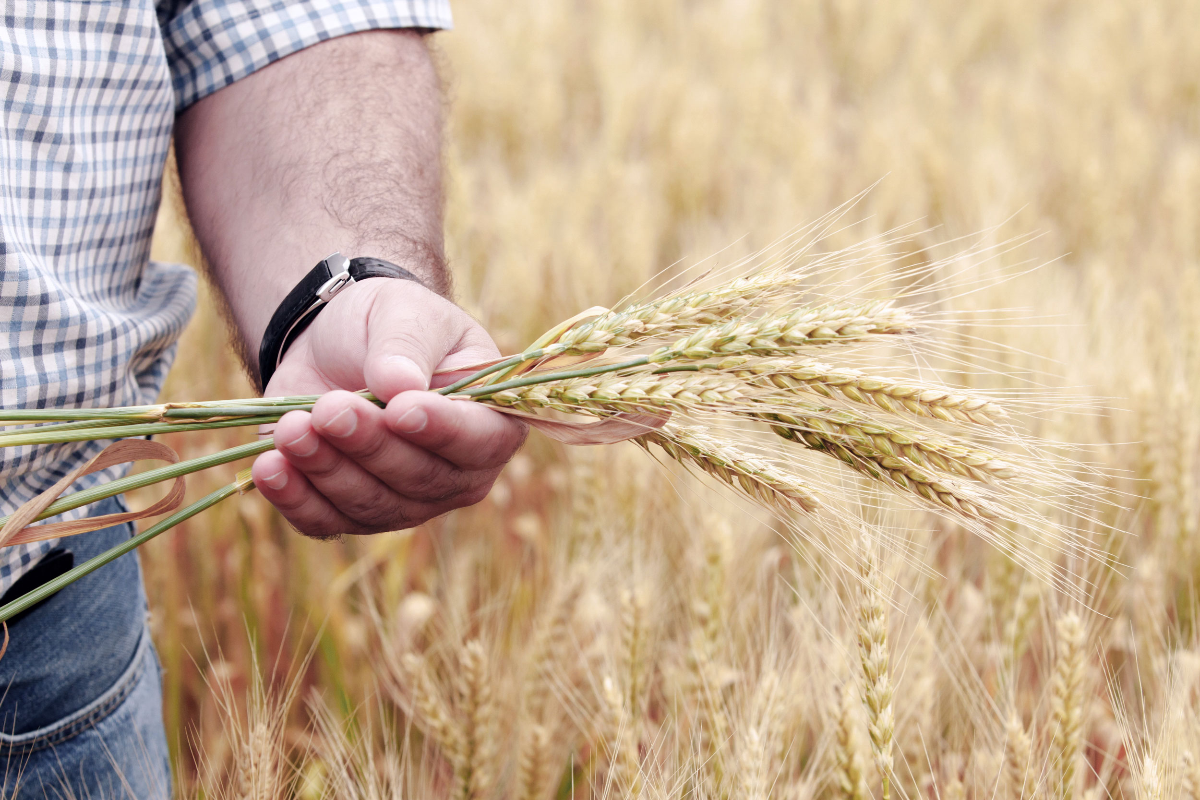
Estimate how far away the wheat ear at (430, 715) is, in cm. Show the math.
Opposite edges: (407, 653), (462, 780)
True span ≈ 5.4 cm
Span in the image = sqrt((462 - 407)^2 + (780 - 653)^2) = 138 px
Focal length ≈ 2820 px
Distance from the camera = focal length * true span / span in the image = 2820 * 5.4 / 138 = 110.3 cm
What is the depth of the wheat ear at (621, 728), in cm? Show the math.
Opposite edges: (613, 678), (622, 797)
True span ≈ 4.4 cm
Span in the image = sqrt((622 - 613)^2 + (797 - 678)^2) = 119 px
Distance from the camera = focal length * true span / span in the image = 2820 * 4.4 / 119 = 104.3 cm
